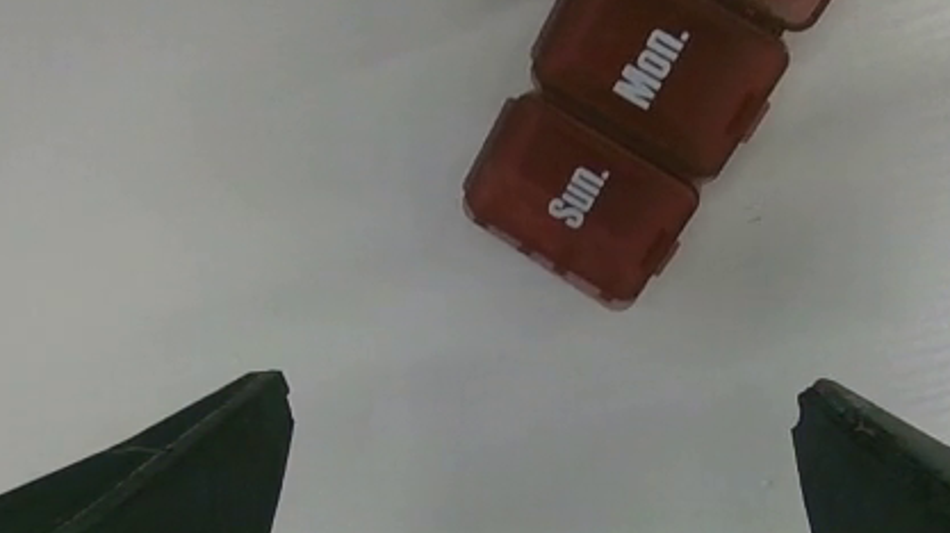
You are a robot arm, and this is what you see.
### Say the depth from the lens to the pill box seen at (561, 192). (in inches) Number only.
6.5

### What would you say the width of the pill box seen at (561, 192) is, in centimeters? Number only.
2.7

